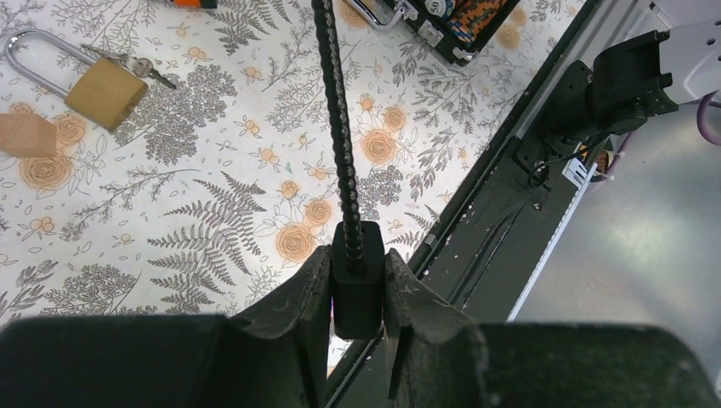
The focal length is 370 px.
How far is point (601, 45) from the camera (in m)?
0.556
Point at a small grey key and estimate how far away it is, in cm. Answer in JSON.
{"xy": [144, 70], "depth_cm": 36.6}
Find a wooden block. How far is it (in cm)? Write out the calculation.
Pixel: (25, 129)
Endpoints: (28, 114), (28, 156)
Apparent size = 156 - 114 = 42 px
Real size ≈ 3.6 cm
Distance = focal length × real size / apparent size = 370 × 3.6 / 42 = 31.7 cm
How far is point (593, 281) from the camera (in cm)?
48.8
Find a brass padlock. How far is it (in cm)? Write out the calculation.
Pixel: (106, 93)
Endpoints: (59, 96), (84, 52)
Apparent size = √((84 - 59)² + (96 - 52)²) = 51 px
Real size ≈ 4.8 cm
Distance = focal length × real size / apparent size = 370 × 4.8 / 51 = 34.8 cm
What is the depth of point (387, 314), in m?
0.118
